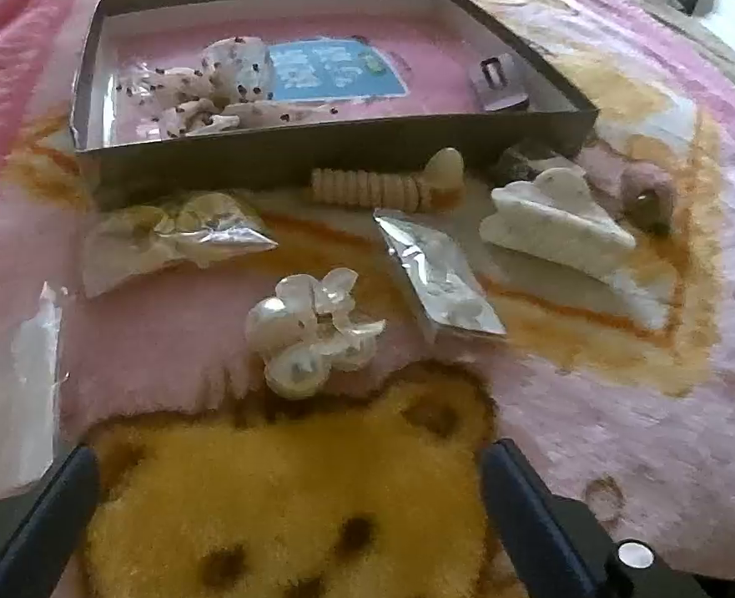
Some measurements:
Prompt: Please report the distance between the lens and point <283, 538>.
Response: 14.1 cm

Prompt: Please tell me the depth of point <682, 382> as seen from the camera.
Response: 20.5 cm

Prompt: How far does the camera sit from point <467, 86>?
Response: 34.2 cm

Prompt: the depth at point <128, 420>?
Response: 15.6 cm

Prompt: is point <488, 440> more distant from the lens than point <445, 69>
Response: no

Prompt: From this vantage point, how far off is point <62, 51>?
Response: 32.3 cm

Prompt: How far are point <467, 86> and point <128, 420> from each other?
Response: 30.8 cm

